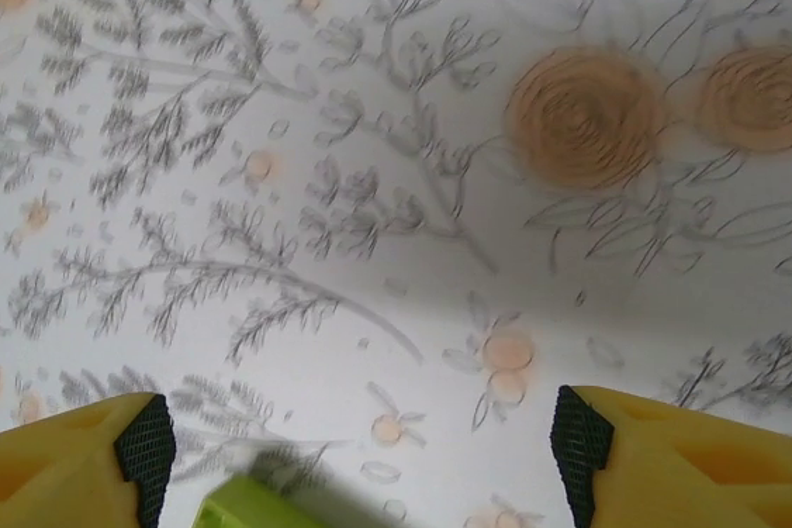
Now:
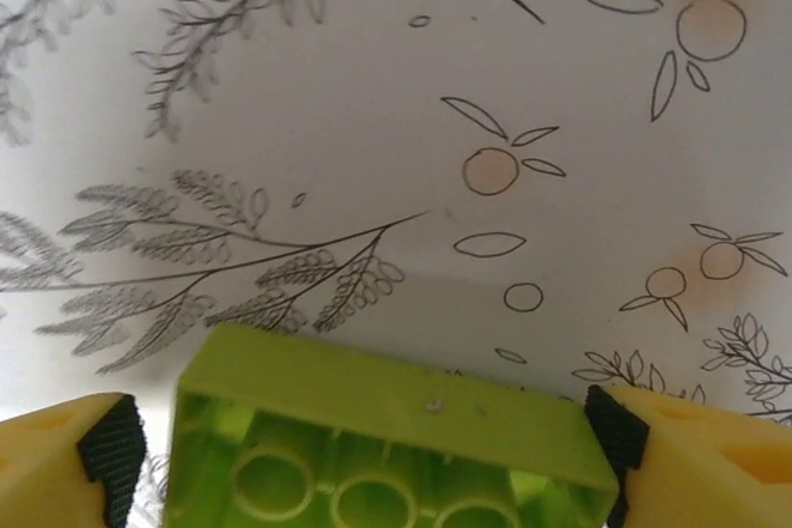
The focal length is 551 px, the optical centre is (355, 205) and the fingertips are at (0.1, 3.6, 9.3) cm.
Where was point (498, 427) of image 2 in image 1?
out of view
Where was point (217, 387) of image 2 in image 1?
[222, 507]
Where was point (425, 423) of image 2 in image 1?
out of view
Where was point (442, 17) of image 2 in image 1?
[374, 344]
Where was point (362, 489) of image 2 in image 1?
out of view
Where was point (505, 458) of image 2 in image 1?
out of view
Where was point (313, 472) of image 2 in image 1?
out of view
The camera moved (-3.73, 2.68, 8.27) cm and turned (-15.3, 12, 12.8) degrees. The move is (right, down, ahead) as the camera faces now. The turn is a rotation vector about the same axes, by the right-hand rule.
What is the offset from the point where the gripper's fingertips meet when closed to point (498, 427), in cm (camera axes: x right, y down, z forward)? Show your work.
In image 1: out of view, so can't triangulate
Depth by eye ≈ 8.4 cm
Right of the camera = (x - centre x) * depth / focal length = (498 - 355) * 8.4 / 551 = 2.2 cm
Down from the camera = (y - centre y) * depth / focal length = (427 - 205) * 8.4 / 551 = 3.4 cm
From the fingertips = (right, down, depth) - fingertips = (2.2, 3.4, 8.4) - (0.1, 3.6, 9.3) = (2.1, -0.2, -0.9) cm
Between the fingers? maybe
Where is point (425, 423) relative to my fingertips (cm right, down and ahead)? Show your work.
In image 1: out of view, so can't triangulate
Depth by eye ≈ 8.2 cm
Right of the camera = (x - centre x) * depth / focal length = (425 - 355) * 8.2 / 551 = 1.0 cm
Down from the camera = (y - centre y) * depth / focal length = (423 - 205) * 8.2 / 551 = 3.2 cm
From the fingertips = (right, down, depth) - fingertips = (1.0, 3.2, 8.2) - (0.1, 3.6, 9.3) = (0.9, -0.4, -1.1) cm
Between the fingers? yes
